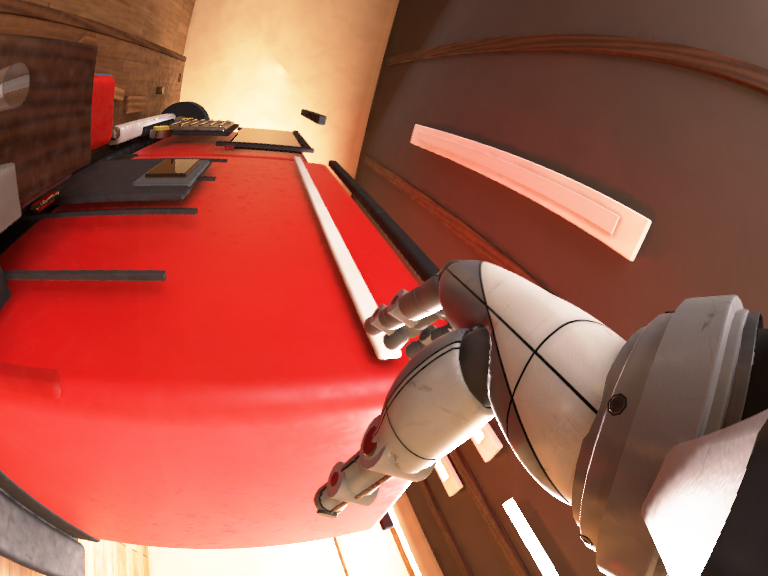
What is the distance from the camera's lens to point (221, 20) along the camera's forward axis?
2932mm

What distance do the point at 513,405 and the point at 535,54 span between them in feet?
8.15

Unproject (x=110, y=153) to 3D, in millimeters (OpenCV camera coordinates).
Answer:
(-1502, -739, 1146)

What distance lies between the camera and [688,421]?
0.03 meters

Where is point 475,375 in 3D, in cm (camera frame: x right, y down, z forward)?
(2.5, 2.4, 8.0)

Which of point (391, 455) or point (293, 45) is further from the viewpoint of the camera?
point (293, 45)

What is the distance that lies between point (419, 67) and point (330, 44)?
1.76 meters

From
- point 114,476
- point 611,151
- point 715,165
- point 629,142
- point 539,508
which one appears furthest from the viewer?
point 539,508

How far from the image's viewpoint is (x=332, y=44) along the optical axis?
12.244 feet

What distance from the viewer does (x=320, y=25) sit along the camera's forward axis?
3489 millimetres

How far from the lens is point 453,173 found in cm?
259.9

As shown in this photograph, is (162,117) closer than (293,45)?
Yes

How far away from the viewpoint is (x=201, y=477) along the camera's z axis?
1.377ft

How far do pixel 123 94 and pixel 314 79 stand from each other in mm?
3419

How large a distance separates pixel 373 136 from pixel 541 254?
139.52 inches

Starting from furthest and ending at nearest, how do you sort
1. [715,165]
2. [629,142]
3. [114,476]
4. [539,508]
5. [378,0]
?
[378,0] > [539,508] > [629,142] > [715,165] > [114,476]

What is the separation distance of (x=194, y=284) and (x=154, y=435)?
292 millimetres

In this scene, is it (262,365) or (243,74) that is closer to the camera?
(262,365)

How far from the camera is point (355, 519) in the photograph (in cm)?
81.2

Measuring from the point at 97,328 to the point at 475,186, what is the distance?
8.100ft

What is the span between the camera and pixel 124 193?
69.4cm

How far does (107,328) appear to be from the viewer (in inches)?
14.30

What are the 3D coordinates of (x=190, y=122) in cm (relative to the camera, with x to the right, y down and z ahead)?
(-143.6, -122.8, 179.6)
